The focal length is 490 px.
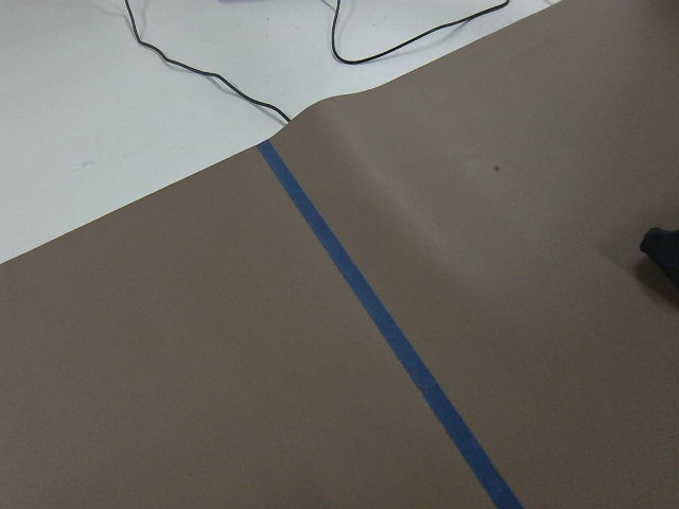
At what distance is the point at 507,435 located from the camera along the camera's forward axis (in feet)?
0.775

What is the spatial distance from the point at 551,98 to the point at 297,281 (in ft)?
0.744

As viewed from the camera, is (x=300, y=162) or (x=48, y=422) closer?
(x=48, y=422)

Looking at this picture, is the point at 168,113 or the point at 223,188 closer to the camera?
the point at 223,188

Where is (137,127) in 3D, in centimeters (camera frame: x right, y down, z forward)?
(-22.5, -14.4, 54.9)

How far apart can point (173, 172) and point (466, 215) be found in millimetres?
322

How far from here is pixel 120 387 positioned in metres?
0.274

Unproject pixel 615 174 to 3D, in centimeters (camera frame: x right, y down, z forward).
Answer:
(17.4, -5.2, 31.1)

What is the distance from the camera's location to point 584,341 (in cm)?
25.6

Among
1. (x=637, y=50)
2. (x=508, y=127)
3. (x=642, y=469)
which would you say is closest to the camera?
(x=642, y=469)

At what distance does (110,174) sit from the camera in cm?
51.3

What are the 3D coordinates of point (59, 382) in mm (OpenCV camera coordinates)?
(-160, 71, 280)

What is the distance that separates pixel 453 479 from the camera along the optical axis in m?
0.229

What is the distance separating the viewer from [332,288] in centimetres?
29.2

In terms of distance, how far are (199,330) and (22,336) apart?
0.112m

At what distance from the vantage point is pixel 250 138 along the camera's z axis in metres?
0.519

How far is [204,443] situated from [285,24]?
54.0 cm

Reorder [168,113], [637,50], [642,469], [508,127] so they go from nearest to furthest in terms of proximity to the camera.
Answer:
[642,469]
[508,127]
[637,50]
[168,113]

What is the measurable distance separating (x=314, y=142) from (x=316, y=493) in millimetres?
230

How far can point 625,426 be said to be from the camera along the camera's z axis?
9.11 inches

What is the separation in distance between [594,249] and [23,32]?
2.556 ft

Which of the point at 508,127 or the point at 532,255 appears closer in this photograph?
the point at 532,255

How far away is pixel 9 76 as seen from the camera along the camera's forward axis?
2.067 feet
